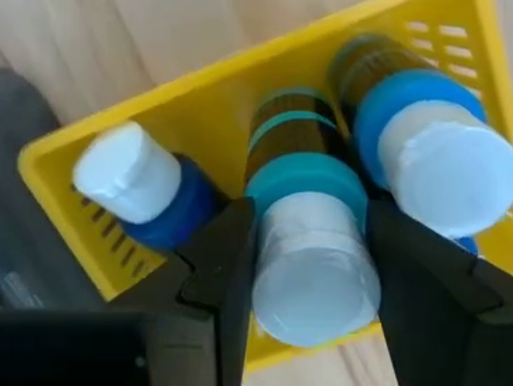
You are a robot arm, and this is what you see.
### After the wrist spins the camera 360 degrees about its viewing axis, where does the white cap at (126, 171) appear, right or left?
Left.

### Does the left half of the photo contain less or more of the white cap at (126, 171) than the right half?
More.

